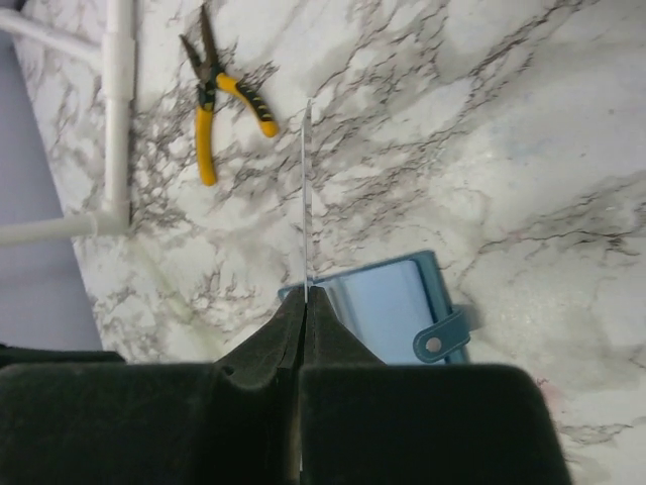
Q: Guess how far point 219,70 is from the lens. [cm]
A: ~36 cm
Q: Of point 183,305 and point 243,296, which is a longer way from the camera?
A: point 183,305
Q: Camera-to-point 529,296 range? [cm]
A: ~24 cm
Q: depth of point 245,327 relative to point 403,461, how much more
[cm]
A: ~39 cm
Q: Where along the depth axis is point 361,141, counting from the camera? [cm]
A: ~29 cm
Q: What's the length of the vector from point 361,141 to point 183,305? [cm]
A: ~32 cm
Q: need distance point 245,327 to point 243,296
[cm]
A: ~4 cm
